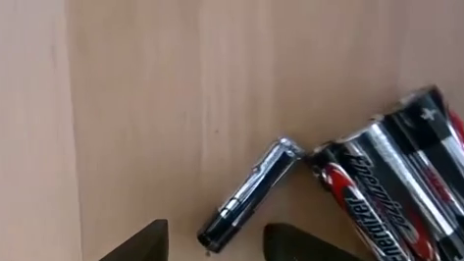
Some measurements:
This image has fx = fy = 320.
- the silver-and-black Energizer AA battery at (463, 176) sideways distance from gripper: Right: 5.2 centimetres
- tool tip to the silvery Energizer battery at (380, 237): 4.7 centimetres
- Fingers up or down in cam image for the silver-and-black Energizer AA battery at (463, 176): Up
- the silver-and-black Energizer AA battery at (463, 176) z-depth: 7.3 centimetres
